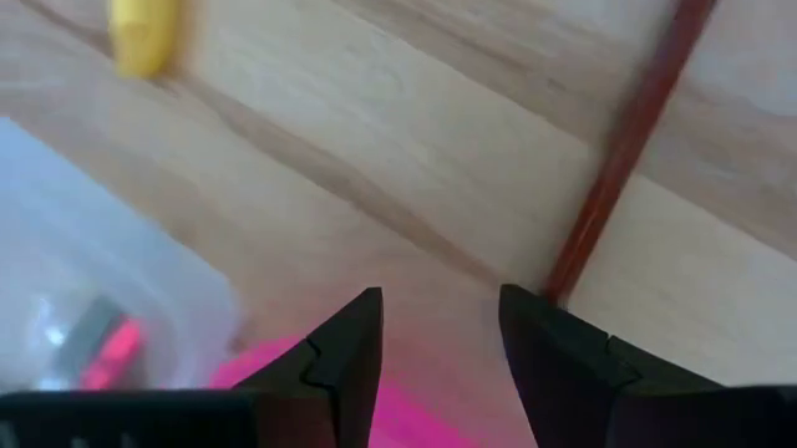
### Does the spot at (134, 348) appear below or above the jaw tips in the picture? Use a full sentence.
In the picture, the spot at (134, 348) is below the jaw tips.

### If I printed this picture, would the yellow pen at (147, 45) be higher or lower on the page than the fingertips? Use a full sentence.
In the picture, the yellow pen at (147, 45) appears higher than the fingertips.

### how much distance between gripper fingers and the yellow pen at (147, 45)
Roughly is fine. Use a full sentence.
The separation between the fingertips and the yellow pen at (147, 45) measures 0.11 meters.

